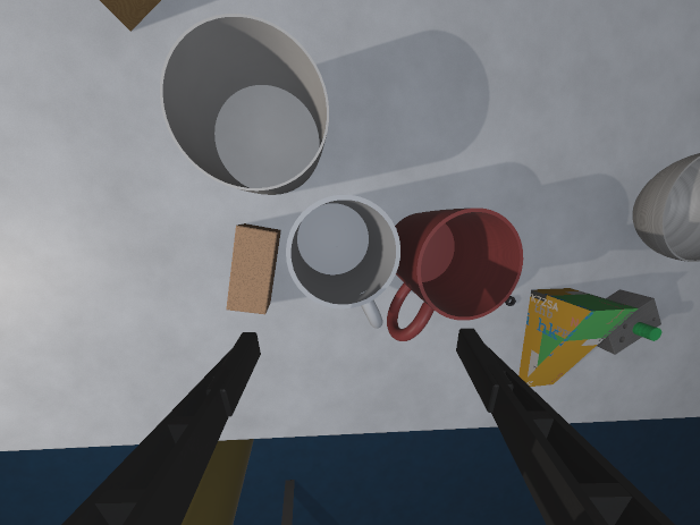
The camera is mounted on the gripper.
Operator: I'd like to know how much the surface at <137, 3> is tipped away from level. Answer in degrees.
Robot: 90 degrees
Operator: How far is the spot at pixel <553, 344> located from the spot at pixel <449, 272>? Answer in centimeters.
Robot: 13.2cm
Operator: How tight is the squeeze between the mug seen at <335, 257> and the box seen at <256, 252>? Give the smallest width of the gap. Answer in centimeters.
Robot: 1.2cm
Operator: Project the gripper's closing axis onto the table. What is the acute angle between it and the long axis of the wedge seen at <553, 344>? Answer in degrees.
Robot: 88 degrees
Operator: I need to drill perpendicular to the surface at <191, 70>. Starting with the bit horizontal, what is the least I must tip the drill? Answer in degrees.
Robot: 0 degrees
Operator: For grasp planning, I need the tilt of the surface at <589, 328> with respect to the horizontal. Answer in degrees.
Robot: 28 degrees
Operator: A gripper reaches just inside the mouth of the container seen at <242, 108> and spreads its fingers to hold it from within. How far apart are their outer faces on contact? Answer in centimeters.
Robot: 8.8cm
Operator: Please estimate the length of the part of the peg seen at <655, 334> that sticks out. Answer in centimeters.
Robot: 1.5cm
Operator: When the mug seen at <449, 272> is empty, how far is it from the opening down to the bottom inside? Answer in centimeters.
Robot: 8.3cm
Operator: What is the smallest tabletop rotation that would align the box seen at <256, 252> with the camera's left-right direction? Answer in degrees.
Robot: 79 degrees
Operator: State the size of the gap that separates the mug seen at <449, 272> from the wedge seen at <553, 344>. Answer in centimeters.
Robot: 10.3cm
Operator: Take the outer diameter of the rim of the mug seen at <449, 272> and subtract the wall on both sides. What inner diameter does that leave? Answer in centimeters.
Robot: 7.4cm
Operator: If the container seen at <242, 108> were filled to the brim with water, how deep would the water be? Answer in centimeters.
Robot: 7.6cm
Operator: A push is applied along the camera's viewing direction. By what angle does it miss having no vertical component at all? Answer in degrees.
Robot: 76 degrees
